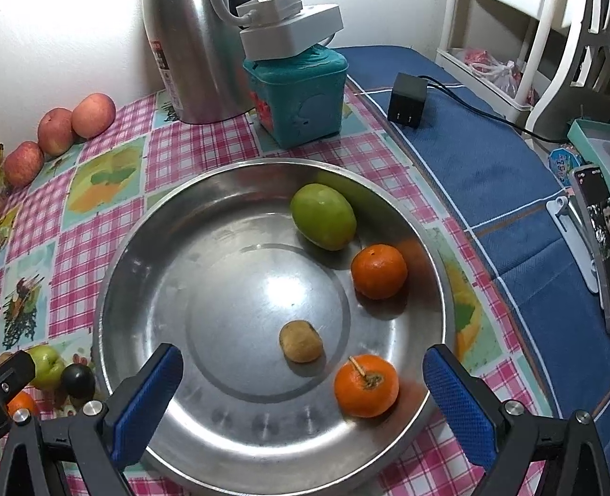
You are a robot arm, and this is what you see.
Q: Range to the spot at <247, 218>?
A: The camera sees the spot at <247, 218> at a depth of 22.7 centimetres.
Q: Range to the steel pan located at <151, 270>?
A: The camera sees the steel pan located at <151, 270> at a depth of 19.8 centimetres.
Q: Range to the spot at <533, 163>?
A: The camera sees the spot at <533, 163> at a depth of 26.3 centimetres.
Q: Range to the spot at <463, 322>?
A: The camera sees the spot at <463, 322> at a depth of 17.6 centimetres.
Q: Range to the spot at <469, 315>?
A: The camera sees the spot at <469, 315> at a depth of 17.8 centimetres.
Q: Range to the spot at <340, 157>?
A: The camera sees the spot at <340, 157> at a depth of 26.3 centimetres.
